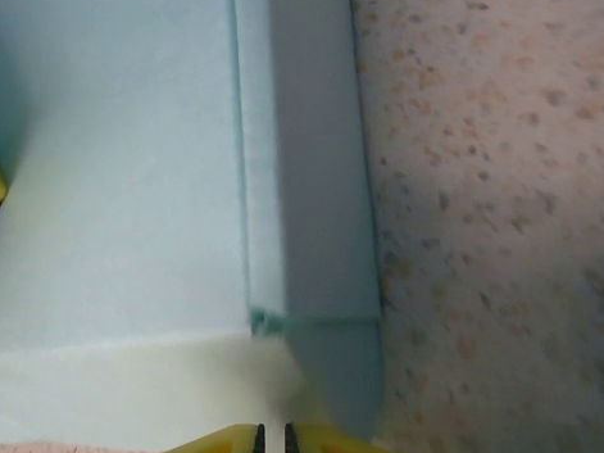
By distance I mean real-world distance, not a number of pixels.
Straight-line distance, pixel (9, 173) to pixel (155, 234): 5.7 cm.
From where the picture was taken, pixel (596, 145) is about 9.3 cm away.
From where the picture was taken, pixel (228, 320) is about 7.9 cm away.
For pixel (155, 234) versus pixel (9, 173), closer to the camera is pixel (155, 234).
